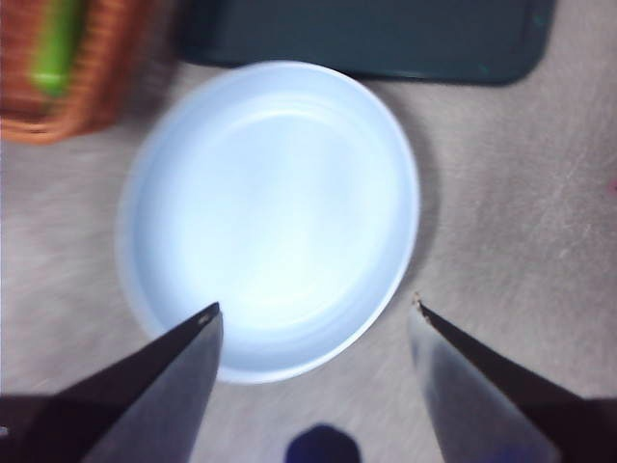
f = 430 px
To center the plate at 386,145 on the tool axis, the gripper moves 0.042 meters right and 0.025 meters up.
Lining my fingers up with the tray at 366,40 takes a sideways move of 0.034 meters right.
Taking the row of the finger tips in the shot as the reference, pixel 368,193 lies above it.
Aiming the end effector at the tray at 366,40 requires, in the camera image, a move up.
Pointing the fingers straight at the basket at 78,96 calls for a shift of 0.158 meters left and 0.050 meters up.
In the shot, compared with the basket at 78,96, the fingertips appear lower.
